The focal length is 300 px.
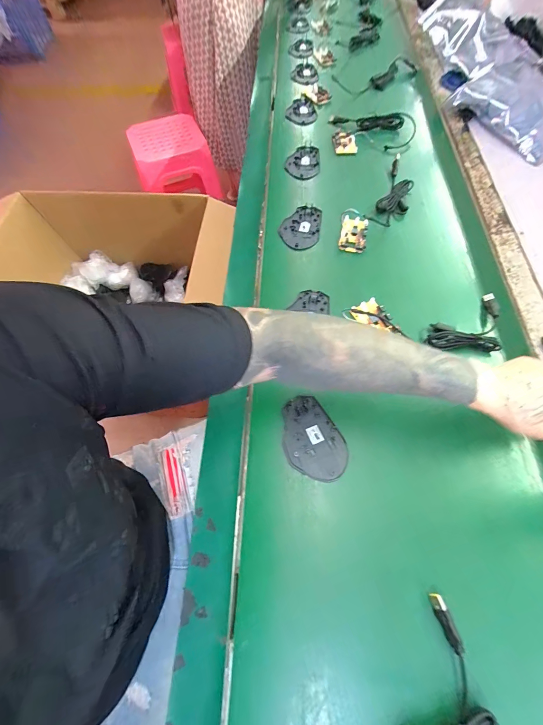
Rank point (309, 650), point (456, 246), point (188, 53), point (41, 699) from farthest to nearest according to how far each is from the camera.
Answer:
1. point (188, 53)
2. point (456, 246)
3. point (309, 650)
4. point (41, 699)

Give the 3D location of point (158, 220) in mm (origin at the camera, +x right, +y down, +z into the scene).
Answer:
(-321, -402, 852)

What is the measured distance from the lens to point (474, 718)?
262mm

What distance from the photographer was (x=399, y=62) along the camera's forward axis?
0.823 meters

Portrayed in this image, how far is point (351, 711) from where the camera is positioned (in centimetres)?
30.1

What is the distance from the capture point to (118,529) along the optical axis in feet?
0.892

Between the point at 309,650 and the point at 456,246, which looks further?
the point at 456,246

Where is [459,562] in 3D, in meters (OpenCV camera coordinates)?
(0.238, 0.253, 0.380)

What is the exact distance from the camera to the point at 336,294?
0.509 meters

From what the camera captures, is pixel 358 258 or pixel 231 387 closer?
pixel 231 387

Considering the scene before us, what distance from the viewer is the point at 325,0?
1132 mm

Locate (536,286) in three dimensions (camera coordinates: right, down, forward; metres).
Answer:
(0.435, -0.125, 0.493)

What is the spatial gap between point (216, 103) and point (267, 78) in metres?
0.472

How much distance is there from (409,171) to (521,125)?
0.984 ft

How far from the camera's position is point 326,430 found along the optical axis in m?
0.389

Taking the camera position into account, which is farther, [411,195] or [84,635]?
[411,195]

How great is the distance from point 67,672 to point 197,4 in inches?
64.49

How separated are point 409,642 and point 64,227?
4.016ft

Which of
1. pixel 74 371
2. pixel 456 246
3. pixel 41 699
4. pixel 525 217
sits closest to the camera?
pixel 74 371

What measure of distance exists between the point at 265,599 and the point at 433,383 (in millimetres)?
370

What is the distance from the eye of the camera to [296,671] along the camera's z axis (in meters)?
0.352

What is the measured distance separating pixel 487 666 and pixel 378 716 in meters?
0.135

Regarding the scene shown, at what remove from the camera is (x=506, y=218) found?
0.569m
